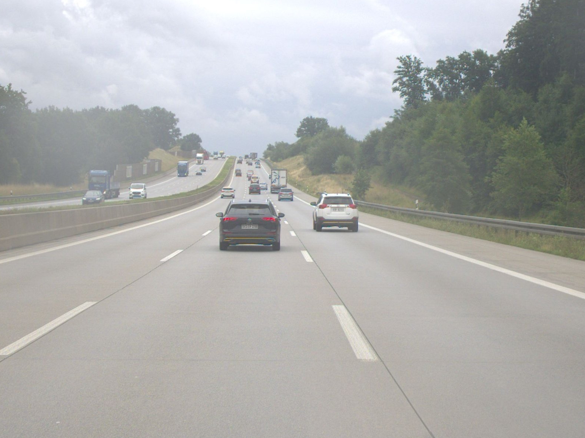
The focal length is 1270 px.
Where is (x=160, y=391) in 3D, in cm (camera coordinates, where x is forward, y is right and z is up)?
(991, -103, -134)

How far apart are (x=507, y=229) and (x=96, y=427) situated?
42.0 m

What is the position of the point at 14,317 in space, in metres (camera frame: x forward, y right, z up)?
(15.82, -3.47, -1.23)

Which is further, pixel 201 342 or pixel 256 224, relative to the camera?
pixel 256 224

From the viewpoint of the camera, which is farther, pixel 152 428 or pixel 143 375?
pixel 143 375

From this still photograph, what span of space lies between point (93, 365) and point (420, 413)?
3634 mm

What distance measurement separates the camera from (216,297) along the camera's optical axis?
19256mm

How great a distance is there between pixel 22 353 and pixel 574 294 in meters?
11.1

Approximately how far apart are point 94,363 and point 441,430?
4242mm

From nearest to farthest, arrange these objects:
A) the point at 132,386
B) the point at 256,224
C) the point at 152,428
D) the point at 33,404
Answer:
1. the point at 152,428
2. the point at 33,404
3. the point at 132,386
4. the point at 256,224

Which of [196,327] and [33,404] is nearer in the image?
[33,404]

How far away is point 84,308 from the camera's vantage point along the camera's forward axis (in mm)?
17162

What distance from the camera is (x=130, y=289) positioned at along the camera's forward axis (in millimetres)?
20560

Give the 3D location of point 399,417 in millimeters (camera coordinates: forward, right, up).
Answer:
(8962, 751, -1388)

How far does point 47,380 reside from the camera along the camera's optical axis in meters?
10.6

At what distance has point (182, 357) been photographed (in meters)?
12.1

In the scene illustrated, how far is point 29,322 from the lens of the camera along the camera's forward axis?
1516 cm

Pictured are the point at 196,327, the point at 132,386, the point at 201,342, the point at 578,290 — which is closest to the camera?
the point at 132,386

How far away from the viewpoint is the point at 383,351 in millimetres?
12843

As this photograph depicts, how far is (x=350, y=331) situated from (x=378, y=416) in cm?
560

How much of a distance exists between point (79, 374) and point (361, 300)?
343 inches

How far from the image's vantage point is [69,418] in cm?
889

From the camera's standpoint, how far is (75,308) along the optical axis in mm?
17175
